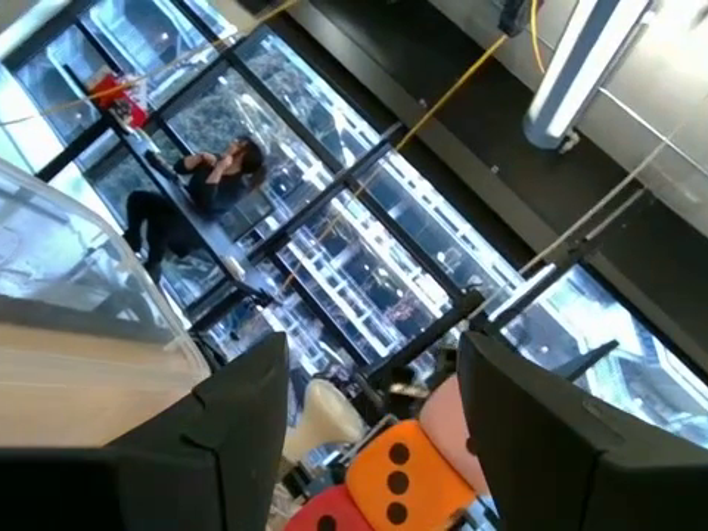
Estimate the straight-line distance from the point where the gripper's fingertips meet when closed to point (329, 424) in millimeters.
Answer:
520

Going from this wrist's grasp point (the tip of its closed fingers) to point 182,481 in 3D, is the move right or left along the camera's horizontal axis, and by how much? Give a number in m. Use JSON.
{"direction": "left", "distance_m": 0.021}

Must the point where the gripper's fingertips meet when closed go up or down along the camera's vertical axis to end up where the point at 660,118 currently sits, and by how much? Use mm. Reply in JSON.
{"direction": "up", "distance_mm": 784}

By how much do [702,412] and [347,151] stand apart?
107.39 inches

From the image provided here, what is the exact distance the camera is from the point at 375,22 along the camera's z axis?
3.373 metres

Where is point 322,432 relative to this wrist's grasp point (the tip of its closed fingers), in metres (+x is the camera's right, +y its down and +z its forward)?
(-0.044, 0.192, 0.491)

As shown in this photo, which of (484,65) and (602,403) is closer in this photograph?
(602,403)

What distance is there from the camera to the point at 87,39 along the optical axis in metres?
3.544

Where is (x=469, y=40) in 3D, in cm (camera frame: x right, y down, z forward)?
(78.1, -152.9, 329.6)

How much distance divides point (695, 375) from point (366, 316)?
1983 millimetres

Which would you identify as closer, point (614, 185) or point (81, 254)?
point (81, 254)

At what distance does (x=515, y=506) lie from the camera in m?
0.081

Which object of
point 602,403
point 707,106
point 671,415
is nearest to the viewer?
point 602,403

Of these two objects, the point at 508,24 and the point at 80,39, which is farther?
the point at 80,39

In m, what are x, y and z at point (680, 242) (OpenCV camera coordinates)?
(1.943, -0.135, 2.951)

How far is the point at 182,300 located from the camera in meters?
3.215

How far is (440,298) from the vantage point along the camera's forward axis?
323.4 centimetres

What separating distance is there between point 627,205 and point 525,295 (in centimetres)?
81.3

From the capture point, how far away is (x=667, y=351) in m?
2.961

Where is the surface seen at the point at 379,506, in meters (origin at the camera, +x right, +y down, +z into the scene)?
(0.021, 0.201, 0.396)

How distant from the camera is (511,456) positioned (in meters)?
0.082

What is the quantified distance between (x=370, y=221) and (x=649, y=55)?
1772 mm

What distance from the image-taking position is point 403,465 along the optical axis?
401 mm

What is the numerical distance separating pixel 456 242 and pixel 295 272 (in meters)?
1.118

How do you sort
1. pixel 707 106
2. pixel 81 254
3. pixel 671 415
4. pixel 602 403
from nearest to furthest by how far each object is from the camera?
pixel 602 403 < pixel 81 254 < pixel 707 106 < pixel 671 415

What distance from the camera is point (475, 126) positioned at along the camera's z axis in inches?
125.87

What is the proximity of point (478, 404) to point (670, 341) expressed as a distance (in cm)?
336.3
